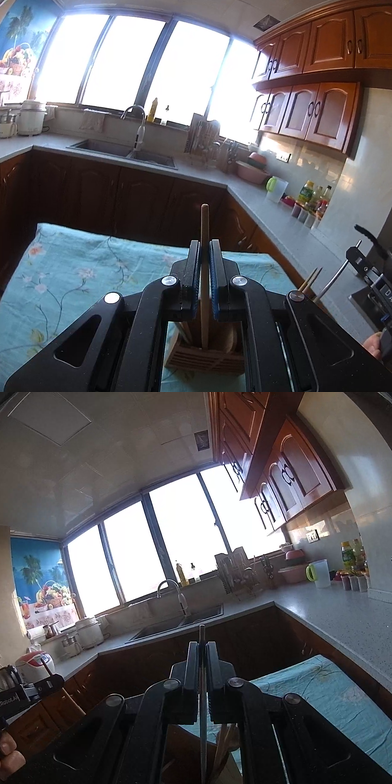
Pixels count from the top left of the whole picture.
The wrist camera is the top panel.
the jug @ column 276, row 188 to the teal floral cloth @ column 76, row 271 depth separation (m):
0.85
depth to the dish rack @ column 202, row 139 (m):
1.45
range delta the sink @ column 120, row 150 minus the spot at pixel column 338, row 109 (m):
0.68
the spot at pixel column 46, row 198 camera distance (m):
1.00
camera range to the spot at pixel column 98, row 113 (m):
1.34
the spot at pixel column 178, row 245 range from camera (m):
1.35
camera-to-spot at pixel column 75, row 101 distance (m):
1.38
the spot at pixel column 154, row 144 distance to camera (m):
1.52
